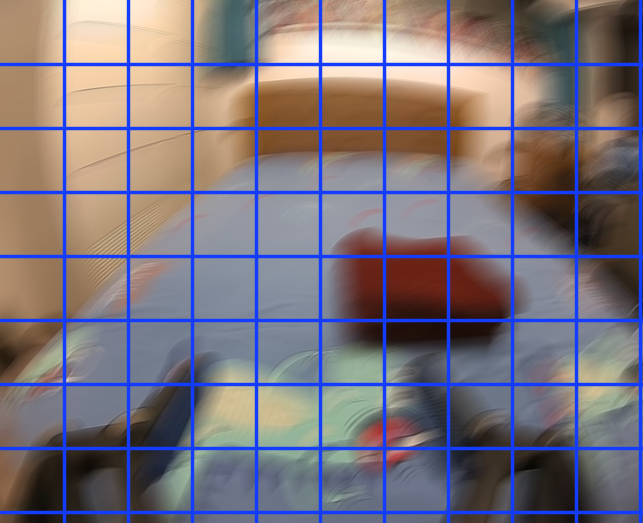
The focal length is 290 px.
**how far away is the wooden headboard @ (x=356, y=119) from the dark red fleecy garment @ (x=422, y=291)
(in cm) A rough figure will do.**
approximately 175 cm

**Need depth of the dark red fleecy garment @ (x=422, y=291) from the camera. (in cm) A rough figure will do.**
approximately 34 cm

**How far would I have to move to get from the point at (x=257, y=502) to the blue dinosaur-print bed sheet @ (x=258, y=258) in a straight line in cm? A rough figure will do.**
approximately 38 cm

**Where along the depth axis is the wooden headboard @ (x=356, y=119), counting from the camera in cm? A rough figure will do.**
approximately 178 cm

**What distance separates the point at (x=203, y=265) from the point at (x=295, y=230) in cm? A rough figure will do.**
approximately 21 cm

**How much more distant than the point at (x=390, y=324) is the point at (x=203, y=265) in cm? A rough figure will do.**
approximately 15 cm

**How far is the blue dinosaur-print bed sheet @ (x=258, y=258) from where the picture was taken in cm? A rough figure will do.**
approximately 48 cm

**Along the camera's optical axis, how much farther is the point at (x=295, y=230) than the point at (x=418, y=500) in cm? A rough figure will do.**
approximately 44 cm

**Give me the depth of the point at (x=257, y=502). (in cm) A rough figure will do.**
approximately 15 cm

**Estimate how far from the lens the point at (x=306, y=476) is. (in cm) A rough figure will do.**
approximately 17 cm

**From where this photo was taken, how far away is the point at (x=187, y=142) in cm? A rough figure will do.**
approximately 156 cm

